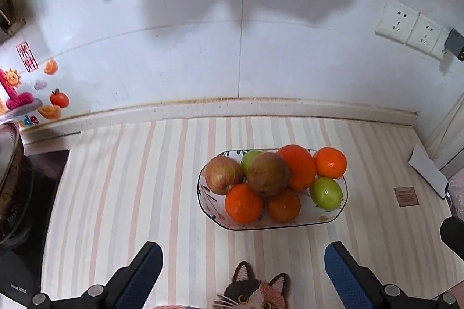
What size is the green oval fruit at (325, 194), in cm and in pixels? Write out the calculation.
True size ≈ 5.2 cm
Edge pixels: (318, 206), (335, 181)
Size in the image = √((335 - 318)² + (206 - 181)²) = 30 px
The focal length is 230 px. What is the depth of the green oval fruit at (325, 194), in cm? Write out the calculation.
Distance = focal length · true size / size in the image = 230 · 5.2 / 30 = 39.9 cm
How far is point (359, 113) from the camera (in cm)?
51.5
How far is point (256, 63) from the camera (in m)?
0.40
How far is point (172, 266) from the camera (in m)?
0.34
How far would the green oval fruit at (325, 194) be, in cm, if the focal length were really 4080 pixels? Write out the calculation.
Distance = focal length · true size / size in the image = 4080 · 5.2 / 30 = 707.2 cm
